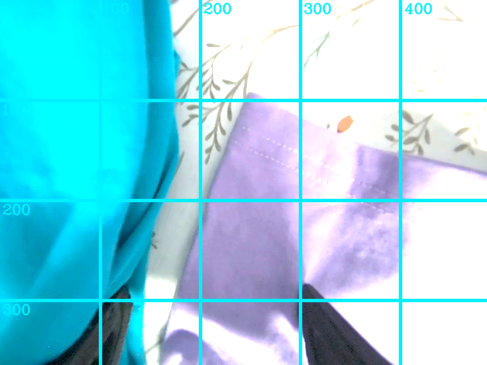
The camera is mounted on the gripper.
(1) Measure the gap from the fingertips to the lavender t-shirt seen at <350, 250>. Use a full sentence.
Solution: The lavender t-shirt seen at <350, 250> lies roughly 6.6 cm from the fingertips.
